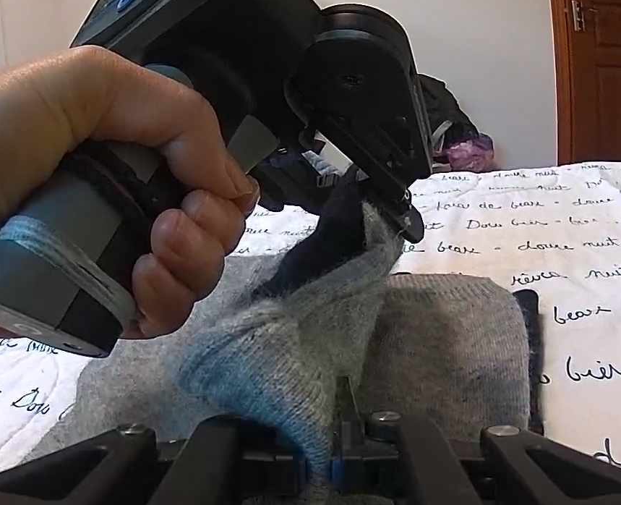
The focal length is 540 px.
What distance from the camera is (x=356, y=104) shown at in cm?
19.4

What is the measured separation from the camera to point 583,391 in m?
0.242

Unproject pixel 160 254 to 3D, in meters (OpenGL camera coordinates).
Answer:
(-0.042, 0.000, -0.146)

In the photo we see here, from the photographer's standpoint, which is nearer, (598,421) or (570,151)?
(598,421)

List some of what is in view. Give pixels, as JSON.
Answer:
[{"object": "garment", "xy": [264, 378]}]

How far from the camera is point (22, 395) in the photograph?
0.304 metres

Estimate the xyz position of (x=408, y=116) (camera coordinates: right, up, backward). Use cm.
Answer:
(3.7, 5.1, -19.7)

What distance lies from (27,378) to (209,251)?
0.826 ft

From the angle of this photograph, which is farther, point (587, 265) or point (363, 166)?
point (587, 265)

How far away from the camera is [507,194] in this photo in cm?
59.2

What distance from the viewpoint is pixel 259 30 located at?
0.163 meters

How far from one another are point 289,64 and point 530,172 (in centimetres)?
58.3

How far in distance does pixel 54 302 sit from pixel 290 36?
109 mm

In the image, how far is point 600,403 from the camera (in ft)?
0.756

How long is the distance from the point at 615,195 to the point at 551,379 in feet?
1.183

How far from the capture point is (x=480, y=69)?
2.296 metres

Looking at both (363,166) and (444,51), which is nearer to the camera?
(363,166)

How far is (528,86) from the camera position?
7.444 feet
